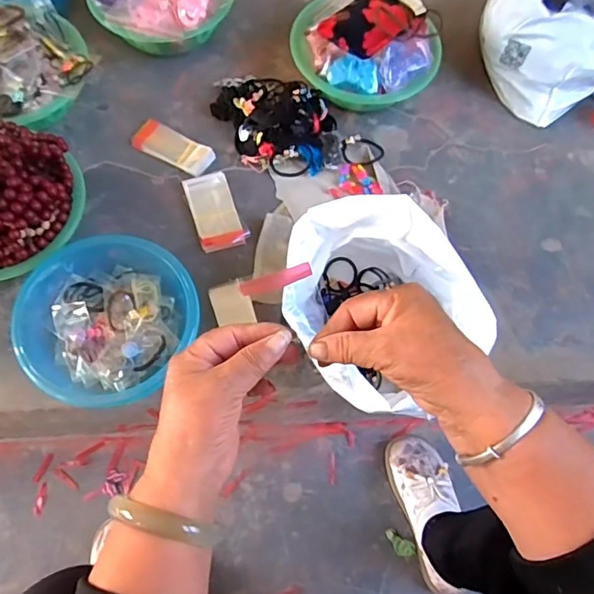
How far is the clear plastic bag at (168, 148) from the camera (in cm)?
79.6
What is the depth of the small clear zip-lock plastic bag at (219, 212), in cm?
76.0
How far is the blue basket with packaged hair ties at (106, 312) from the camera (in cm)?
66.4
